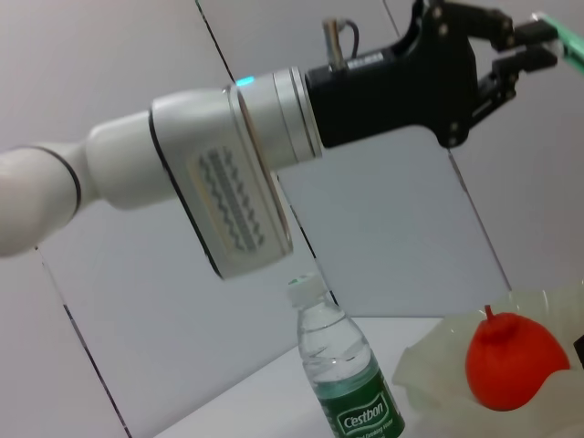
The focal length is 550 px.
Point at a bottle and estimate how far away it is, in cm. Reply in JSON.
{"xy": [351, 384], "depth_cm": 45.0}
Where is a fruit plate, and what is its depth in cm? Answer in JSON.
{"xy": [429, 366], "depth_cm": 53.6}
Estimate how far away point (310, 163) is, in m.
0.892
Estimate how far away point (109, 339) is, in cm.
84.1
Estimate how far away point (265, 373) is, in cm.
89.4
